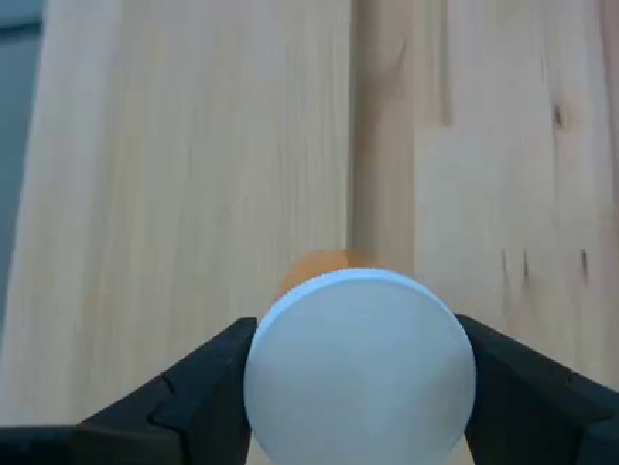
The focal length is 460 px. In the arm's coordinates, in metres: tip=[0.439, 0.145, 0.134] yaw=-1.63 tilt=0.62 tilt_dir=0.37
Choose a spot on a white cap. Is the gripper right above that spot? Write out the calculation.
White cap: pixel (361, 380)
Spot straight below the gripper: (349, 338)
Offset right in the image ~ 0.007 m
Offset up in the image ~ -0.009 m
Image right, in the arm's axes = (cos(yaw), sin(yaw)) = (cos(-1.63), sin(-1.63)) = (-0.059, -0.998)
Image up, in the arm's axes = (-sin(yaw), cos(yaw)) = (0.998, -0.059)
Move = offset right * image right + offset up * image up = 0.007 * (-0.059, -0.998) + (-0.009) * (0.998, -0.059) = (-0.009, -0.006) m
Goal = tip + move = (0.439, 0.145) + (-0.009, -0.006) = (0.430, 0.139) m
Distance to move = sqrt((-0.009)**2 + (-0.006)**2) = 0.011 m
Lined up (within 0.02 m)? 0.011 < 0.02, so yes
